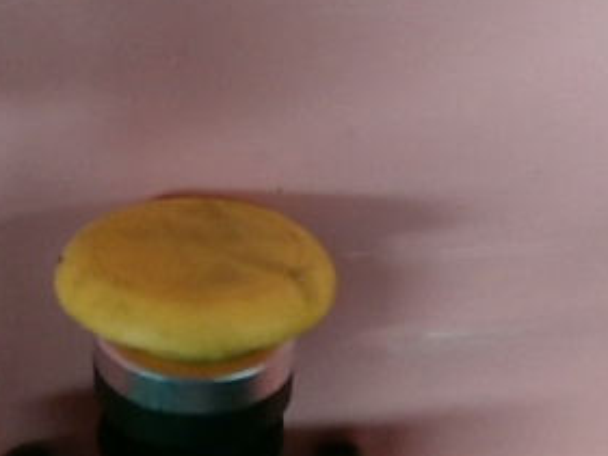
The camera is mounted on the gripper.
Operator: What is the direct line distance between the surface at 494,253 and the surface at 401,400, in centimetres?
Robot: 3.2 cm
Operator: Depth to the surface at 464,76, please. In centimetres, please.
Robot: 12.9 cm
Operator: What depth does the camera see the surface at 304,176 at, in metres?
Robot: 0.134 m
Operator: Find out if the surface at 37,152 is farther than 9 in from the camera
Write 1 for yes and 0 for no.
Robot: 0
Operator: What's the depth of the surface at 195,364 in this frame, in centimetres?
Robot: 11.6 cm
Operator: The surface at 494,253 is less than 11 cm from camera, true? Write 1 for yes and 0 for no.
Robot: 0
